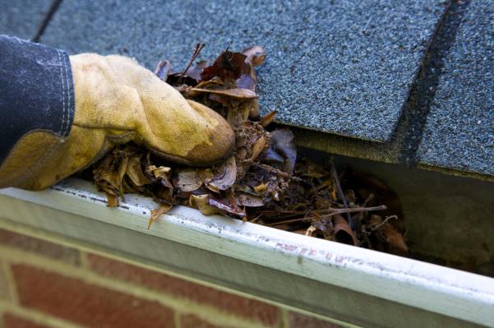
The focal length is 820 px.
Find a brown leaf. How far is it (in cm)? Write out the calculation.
Location: (230, 92)
Opposite edges: (191, 89), (258, 95)
Apparent size = √((258 − 191)² + (95 − 89)²) = 67 px
Actual size ≈ 6.9 cm
Depth = focal length × actual size / apparent size = 820 × 6.9 / 67 = 84.4 cm
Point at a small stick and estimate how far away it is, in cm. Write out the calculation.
Location: (332, 214)
Opposite edges: (266, 224), (385, 205)
Apparent size = √((385 − 266)² + (224 − 205)²) = 121 px
Actual size ≈ 12.1 cm
Depth = focal length × actual size / apparent size = 820 × 12.1 / 121 = 82.0 cm
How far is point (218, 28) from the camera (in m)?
0.940
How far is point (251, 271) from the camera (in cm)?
81.3
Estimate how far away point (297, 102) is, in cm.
85.5
